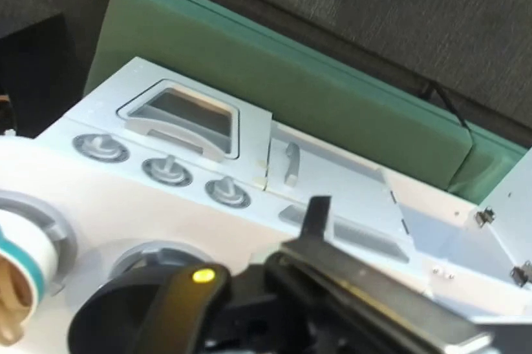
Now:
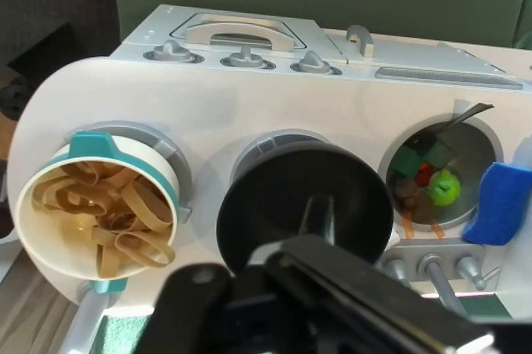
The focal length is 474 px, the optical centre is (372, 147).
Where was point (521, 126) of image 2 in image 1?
hidden
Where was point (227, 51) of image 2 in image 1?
[158, 149]
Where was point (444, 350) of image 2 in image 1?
on the gripper
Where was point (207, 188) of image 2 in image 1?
[89, 269]
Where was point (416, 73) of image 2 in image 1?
hidden
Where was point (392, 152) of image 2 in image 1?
hidden
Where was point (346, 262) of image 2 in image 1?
on the gripper
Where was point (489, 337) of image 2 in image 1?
on the gripper
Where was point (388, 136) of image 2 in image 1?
hidden
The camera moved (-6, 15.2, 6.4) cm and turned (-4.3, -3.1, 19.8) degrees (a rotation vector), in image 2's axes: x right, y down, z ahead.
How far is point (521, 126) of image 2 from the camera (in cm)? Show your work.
Same point in image 1: hidden, so can't triangulate
Depth by eye ≈ 57.4 cm
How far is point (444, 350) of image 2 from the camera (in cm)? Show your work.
Same point in image 1: it moves with the camera, so can't triangulate
Depth by eye ≈ 7.3 cm
